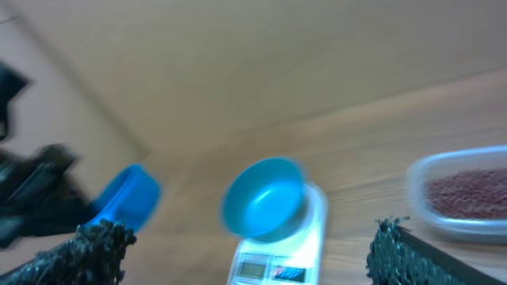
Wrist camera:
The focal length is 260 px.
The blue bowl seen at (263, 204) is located 44.1 centimetres from the end effector's fingertips.
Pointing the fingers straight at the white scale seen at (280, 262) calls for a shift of 4.9 centimetres right and 29.8 centimetres down.
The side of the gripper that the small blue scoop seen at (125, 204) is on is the left.
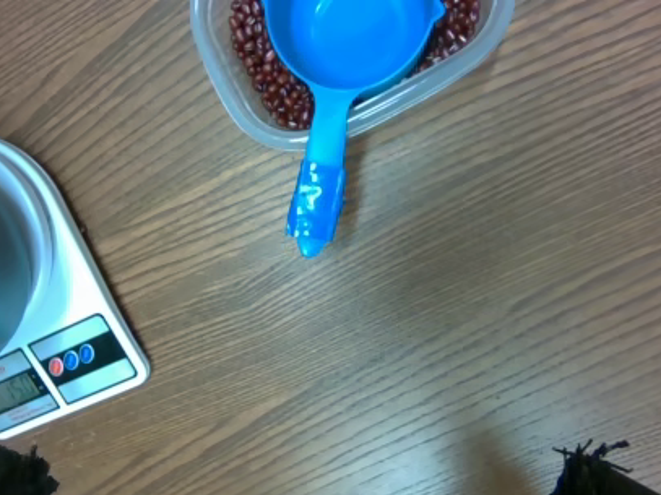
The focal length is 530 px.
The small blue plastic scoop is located 26.8 centimetres from the end effector's fingertips.
